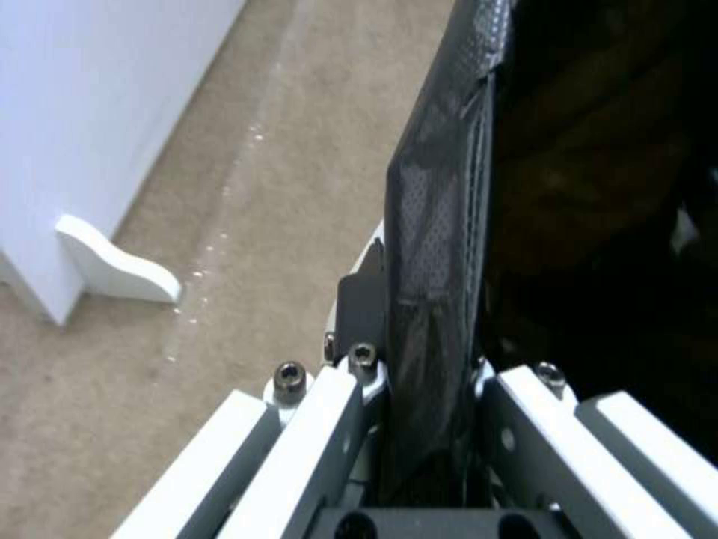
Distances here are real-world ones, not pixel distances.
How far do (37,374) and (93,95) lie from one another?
12.18 inches

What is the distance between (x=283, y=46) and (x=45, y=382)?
799 millimetres

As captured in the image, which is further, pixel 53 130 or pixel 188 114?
pixel 188 114

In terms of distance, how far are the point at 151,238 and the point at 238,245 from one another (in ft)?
0.494

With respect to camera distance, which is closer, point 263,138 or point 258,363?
point 258,363

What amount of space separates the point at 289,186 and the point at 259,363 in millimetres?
294

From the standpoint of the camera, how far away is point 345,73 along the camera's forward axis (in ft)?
3.077

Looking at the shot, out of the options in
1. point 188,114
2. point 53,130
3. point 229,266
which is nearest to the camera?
point 53,130

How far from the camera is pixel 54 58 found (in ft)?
1.522

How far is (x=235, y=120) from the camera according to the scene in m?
0.811

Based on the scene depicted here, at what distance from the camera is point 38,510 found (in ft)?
1.347

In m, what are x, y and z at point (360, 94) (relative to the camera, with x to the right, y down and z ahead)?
(0.007, -0.317, 0.886)

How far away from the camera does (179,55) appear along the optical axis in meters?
0.762

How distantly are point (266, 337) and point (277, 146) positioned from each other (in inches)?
14.15

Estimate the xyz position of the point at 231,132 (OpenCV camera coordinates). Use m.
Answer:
(-0.276, -0.221, 0.787)

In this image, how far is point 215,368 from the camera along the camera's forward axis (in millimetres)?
506

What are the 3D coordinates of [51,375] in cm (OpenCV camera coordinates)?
(-42.1, 11.2, 49.2)

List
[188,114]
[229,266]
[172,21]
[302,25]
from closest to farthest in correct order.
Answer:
[229,266]
[172,21]
[188,114]
[302,25]

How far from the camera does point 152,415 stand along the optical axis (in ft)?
1.541

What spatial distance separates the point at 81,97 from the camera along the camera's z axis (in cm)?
51.2

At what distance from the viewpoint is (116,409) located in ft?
1.547

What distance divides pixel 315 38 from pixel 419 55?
296mm

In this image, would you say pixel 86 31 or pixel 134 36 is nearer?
pixel 86 31
